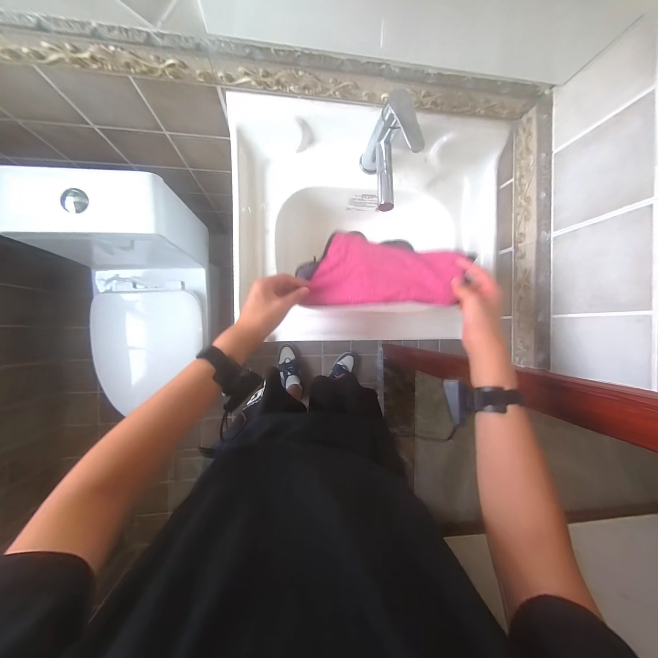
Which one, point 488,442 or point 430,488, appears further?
point 430,488

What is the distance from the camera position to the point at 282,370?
4.475 feet

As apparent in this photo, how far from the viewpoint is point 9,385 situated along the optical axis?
3.271 feet

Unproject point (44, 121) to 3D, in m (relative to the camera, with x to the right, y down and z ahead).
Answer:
(-0.654, -0.476, 0.637)

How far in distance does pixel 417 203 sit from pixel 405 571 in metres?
0.698

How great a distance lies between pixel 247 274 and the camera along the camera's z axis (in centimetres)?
57.7

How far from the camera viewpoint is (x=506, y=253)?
2.039 ft

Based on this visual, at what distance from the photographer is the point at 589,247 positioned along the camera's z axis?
449 mm

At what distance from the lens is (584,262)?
17.98 inches

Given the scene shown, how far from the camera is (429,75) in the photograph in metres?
0.488

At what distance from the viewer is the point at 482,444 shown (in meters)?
0.396

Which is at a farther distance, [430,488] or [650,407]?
[430,488]

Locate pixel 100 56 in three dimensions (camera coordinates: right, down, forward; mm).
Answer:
(-379, -452, 460)

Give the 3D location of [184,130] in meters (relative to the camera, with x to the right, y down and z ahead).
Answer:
(-0.323, -0.444, 0.621)

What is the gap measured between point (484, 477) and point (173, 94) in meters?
0.850

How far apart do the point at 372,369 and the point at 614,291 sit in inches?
44.39

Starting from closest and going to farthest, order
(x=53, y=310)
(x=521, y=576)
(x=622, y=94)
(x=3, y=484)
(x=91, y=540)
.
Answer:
(x=91, y=540) < (x=521, y=576) < (x=622, y=94) < (x=3, y=484) < (x=53, y=310)

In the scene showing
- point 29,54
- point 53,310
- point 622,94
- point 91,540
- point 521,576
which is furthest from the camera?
point 53,310

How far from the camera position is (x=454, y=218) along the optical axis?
2.203 ft

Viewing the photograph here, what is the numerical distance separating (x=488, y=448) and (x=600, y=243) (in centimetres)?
36.5

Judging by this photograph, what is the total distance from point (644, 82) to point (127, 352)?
1455 millimetres

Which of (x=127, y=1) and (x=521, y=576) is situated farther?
(x=127, y=1)

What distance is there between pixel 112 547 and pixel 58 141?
92.6 centimetres
